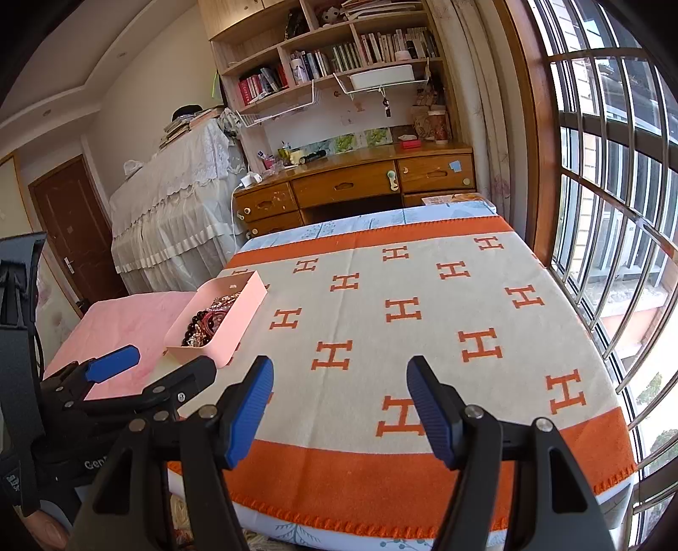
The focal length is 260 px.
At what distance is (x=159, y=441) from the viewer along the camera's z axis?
62mm

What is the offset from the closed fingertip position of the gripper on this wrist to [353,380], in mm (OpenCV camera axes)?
(13, 59, 140)

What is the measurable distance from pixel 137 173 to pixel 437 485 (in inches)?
92.27

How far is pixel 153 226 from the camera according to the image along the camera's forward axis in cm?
136.1

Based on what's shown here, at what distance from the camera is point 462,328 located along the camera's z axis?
0.926 ft

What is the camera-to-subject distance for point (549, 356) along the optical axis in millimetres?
208

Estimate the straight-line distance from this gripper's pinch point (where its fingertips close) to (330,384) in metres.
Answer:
0.158

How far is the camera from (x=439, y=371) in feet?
0.810

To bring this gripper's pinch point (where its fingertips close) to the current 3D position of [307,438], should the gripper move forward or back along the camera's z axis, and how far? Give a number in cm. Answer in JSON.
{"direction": "forward", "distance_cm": 9.5}

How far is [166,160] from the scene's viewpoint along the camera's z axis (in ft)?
4.166

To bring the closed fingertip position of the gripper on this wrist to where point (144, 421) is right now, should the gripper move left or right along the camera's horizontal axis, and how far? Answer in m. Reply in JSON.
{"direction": "left", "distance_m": 0.071}

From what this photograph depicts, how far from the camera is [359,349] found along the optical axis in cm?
30.3

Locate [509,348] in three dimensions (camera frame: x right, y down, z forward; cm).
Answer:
(18.7, 6.2, 23.7)

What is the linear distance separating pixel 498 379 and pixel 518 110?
92.7 cm

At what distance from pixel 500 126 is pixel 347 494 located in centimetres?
115.6

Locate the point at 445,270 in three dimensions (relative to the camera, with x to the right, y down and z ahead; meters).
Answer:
(0.163, -0.033, 0.376)

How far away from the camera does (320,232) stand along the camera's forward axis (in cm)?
62.3

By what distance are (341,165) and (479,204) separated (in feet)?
2.249

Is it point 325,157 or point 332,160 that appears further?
point 325,157

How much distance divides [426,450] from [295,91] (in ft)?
5.058

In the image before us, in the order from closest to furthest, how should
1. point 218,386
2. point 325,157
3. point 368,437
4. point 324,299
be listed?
point 368,437 → point 218,386 → point 324,299 → point 325,157

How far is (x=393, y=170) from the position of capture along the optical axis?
0.998 metres

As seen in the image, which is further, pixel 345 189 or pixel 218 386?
pixel 345 189

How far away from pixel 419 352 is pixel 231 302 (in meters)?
0.315

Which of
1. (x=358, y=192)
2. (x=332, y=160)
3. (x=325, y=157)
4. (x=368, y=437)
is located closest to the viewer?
(x=368, y=437)

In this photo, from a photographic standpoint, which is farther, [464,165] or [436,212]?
[464,165]

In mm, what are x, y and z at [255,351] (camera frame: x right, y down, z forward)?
(-118, 83, 343)
